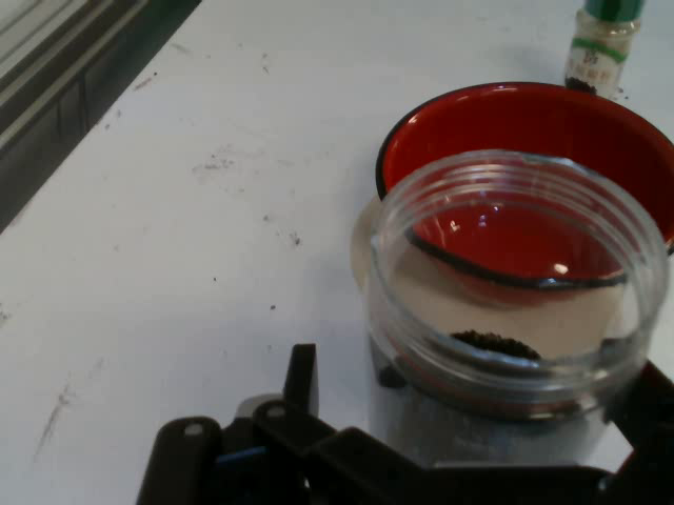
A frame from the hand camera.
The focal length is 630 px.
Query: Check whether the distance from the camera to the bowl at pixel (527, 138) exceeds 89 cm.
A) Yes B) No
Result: B
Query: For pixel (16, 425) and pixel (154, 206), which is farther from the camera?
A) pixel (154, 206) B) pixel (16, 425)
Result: A
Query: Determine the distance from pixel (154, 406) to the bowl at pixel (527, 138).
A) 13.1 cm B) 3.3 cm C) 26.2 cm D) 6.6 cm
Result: C
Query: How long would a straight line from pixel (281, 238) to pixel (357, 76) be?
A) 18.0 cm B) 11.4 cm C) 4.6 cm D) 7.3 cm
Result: A
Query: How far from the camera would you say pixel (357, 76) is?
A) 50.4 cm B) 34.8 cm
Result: A
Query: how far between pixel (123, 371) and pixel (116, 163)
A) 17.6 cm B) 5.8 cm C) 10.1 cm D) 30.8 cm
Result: A
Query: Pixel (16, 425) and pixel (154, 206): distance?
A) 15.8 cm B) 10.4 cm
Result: A
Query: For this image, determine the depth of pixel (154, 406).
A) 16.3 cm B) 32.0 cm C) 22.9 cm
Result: B
